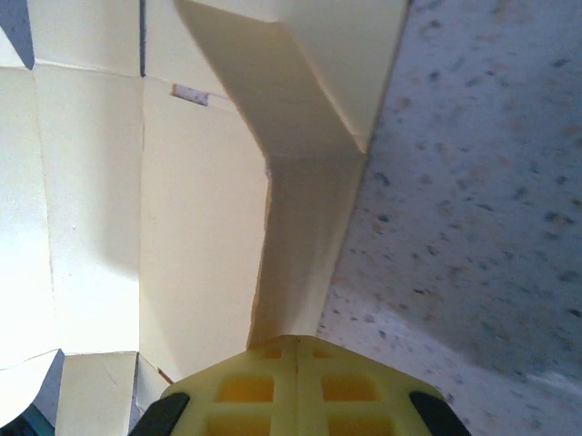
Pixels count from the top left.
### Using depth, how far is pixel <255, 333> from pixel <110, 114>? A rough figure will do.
~123 millimeters

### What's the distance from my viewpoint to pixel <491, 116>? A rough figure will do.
~77 millimeters

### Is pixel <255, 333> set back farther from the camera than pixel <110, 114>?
no

